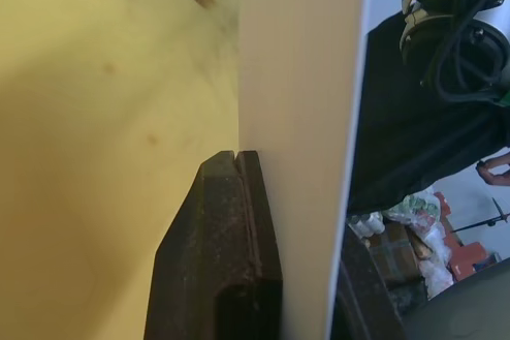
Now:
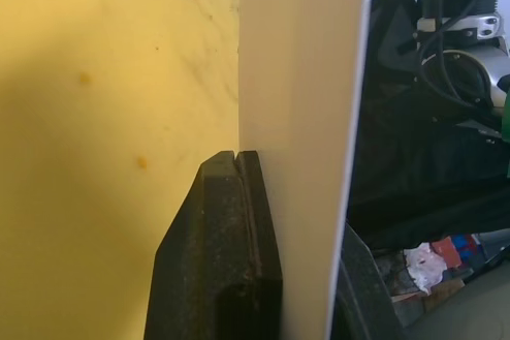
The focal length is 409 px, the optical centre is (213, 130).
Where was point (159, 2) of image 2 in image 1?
[177, 13]
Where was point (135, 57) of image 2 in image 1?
[154, 56]
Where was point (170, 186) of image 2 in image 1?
[177, 161]
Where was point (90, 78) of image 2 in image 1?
[115, 68]
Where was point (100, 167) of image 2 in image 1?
[119, 138]
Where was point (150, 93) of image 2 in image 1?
[164, 86]
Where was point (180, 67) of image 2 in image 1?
[192, 68]
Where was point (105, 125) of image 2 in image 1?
[125, 106]
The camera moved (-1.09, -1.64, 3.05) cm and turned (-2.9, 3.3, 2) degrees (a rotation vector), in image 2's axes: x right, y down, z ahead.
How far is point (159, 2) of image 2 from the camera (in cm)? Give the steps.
In image 1: (177, 13)
Lens distortion: small
With the camera's turn undone = (177, 13) rotated by (2.9, -3.3, -2) degrees = (148, -9)
Disparity in x = 148 - 159 = -11 px
Pixels from centre = 148 - 213 = -65 px
Depth = (focal length · move right - pixels from centre · move ahead) / disparity = (409 · (-1.09) - (-65) · 3.05) / (-11) = (-445.81 - (-198.25)) / (-11) = -247.56 / (-11) = 22.5 cm
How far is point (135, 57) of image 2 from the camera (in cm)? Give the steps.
In image 1: (154, 56)
Lens distortion: small
With the camera's turn undone = (154, 56) rotated by (2.9, -3.3, -2) degrees = (126, 36)
Disparity in y = 36 - 57 = -21 px
Pixels from centre = 36 - 130 = -94 px
Depth = (focal length · move down - pixels from centre · move ahead) / disparity = (409 · (-1.64) - (-94) · 3.05) / (-21) = (-670.76 - (-286.7)) / (-21) = -384.06 / (-21) = 18.3 cm
